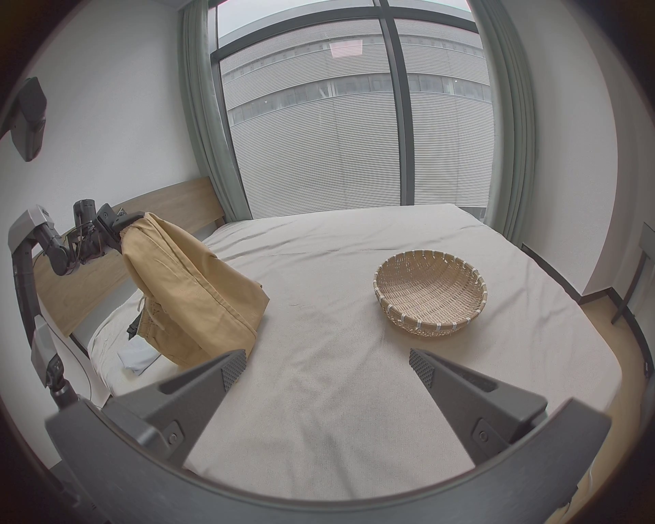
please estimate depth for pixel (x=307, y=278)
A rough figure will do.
It's about 60 centimetres away.

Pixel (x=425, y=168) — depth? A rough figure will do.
Depth: 111 centimetres.

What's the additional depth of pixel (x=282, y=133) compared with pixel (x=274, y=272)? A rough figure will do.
Roughly 54 centimetres farther from the camera.

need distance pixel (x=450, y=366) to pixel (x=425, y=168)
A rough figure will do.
Around 146 centimetres, point to point.

